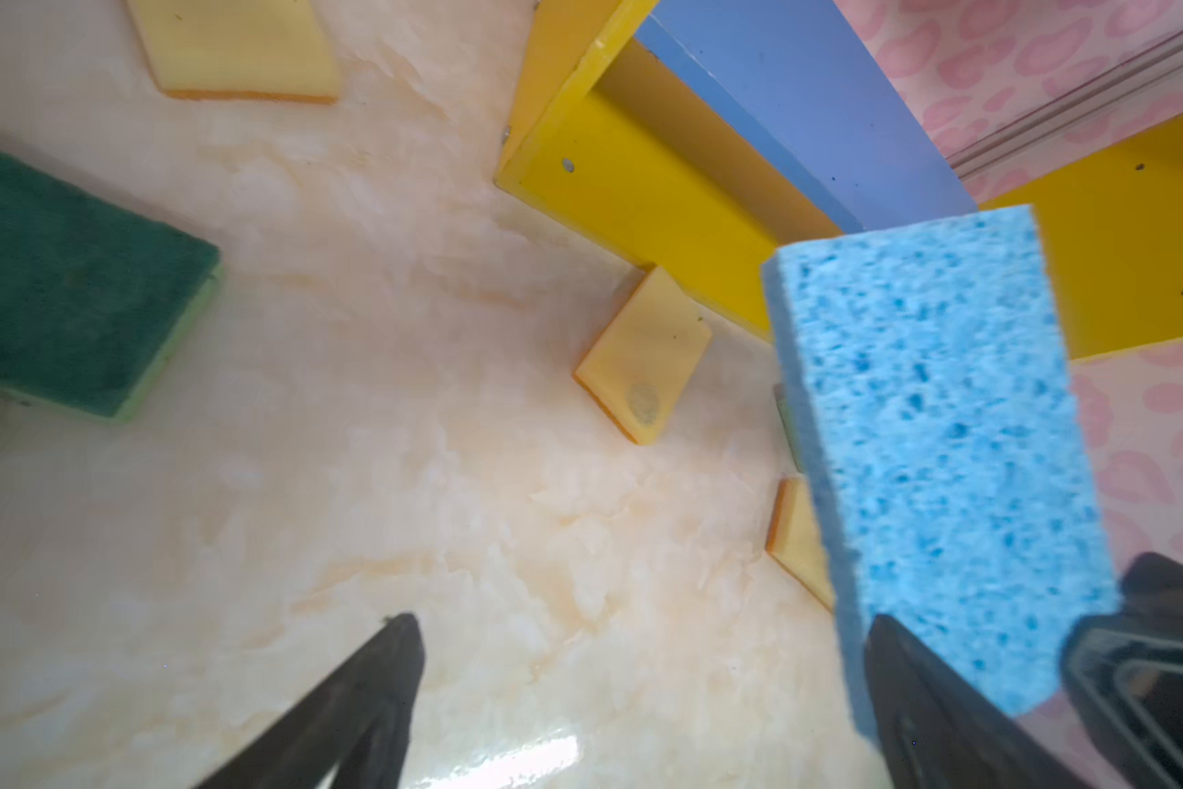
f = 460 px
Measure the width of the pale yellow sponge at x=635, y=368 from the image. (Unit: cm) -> 7.2
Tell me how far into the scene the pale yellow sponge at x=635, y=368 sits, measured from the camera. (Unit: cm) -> 31.5
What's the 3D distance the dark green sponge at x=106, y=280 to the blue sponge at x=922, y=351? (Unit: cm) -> 27.1
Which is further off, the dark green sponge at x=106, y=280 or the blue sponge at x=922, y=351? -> dark green sponge
